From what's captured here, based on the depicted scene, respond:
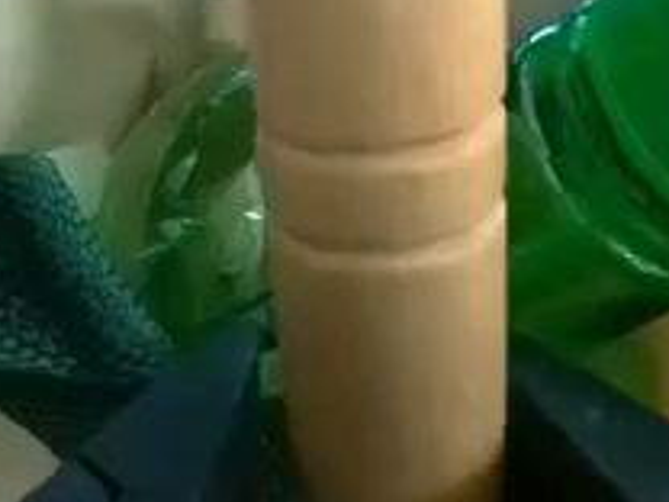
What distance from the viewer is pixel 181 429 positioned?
0.079m

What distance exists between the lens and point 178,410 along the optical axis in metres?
0.083

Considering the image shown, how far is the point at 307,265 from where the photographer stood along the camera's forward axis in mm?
78

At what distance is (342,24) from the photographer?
68 mm

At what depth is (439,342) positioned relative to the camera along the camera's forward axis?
0.261ft

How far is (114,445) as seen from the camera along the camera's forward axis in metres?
0.076

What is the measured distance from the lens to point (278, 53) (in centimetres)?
7.1

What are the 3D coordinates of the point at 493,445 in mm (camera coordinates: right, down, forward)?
(13, 16, 87)

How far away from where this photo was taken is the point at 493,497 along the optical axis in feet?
0.297

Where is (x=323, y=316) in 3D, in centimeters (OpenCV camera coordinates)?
(-0.1, 0.5, 7.9)

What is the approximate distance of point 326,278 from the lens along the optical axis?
7.7 cm
